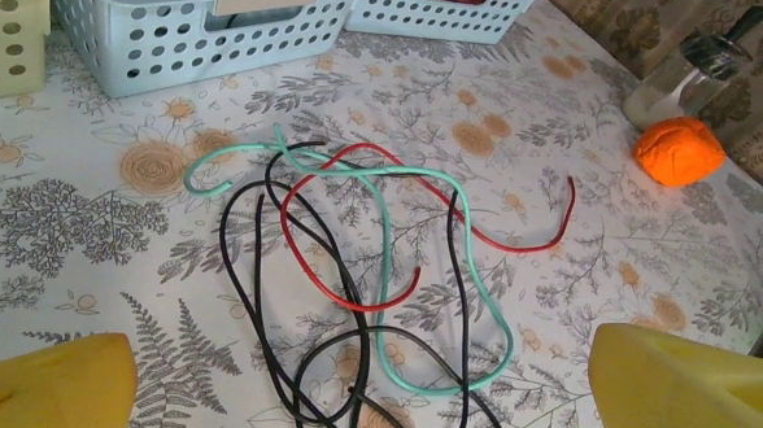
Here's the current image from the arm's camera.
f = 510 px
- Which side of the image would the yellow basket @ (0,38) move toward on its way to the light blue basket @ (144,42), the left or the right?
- Right.
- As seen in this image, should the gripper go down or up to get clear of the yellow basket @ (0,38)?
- Down.
